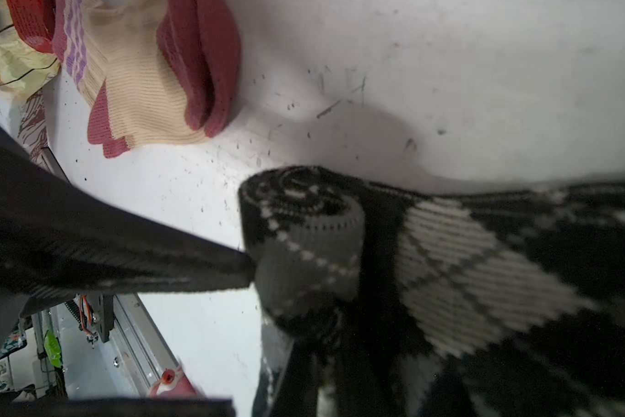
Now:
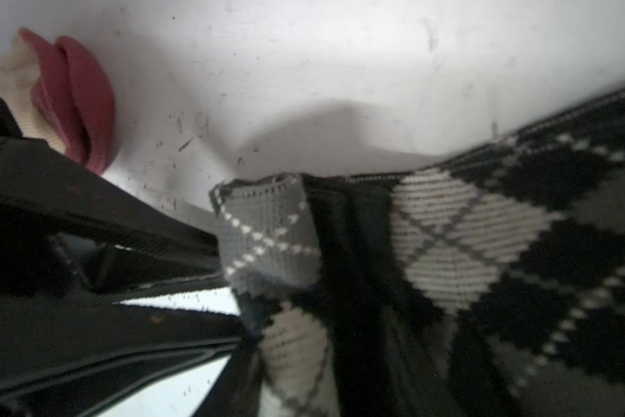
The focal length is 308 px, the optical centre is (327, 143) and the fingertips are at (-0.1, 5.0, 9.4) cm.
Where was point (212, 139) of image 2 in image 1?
[368, 107]
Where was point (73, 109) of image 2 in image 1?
[199, 55]
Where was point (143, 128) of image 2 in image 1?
[273, 84]
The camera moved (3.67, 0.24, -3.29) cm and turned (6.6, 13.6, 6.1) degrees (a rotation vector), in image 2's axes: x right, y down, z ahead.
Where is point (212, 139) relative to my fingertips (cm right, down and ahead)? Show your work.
Match in image 1: (368, 107)
Lens distortion: small
Corrected for the turn = (368, 107) rotated by (-6.6, -13.6, -6.1) degrees = (292, 143)
Parallax in x = 292 - 212 = 80 px
Pixels from centre = 292 - 327 = -35 px
Depth = (focal length · move right - pixels from centre · move ahead) / parallax = (308 · 3.67 - (-35) · (-3.29)) / 80 = (1130.36 - 115.15) / 80 = 1015.21 / 80 = 12.7 cm
Right of the camera = (x - centre x) · depth / focal length = (212 - 327) · 12.7 / 308 = -4.7 cm
Down from the camera = (y - centre y) · depth / focal length = (139 - 143) · 12.7 / 308 = -0.2 cm
From the fingertips = (right, down, depth) - fingertips = (-4.7, -0.2, 12.7) - (-0.1, 5.0, 9.4) = (-4.6, -5.2, 3.3) cm
Between the fingers? no
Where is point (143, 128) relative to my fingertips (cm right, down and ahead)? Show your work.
Match in image 1: (273, 84)
Lens distortion: small
Corrected for the turn = (273, 84) rotated by (-6.6, -13.6, -6.1) degrees = (190, 128)
Parallax in x = 190 - 143 = 47 px
Pixels from centre = 190 - 327 = -137 px
Depth = (focal length · move right - pixels from centre · move ahead) / parallax = (308 · 3.67 - (-137) · (-3.29)) / 47 = (1130.36 - 450.73) / 47 = 679.63 / 47 = 14.5 cm
Right of the camera = (x - centre x) · depth / focal length = (143 - 327) · 14.5 / 308 = -8.7 cm
Down from the camera = (y - centre y) · depth / focal length = (128 - 143) · 14.5 / 308 = -0.7 cm
From the fingertips = (right, down, depth) - fingertips = (-8.7, -0.7, 14.5) - (-0.1, 5.0, 9.4) = (-8.6, -5.7, 5.1) cm
Between the fingers? no
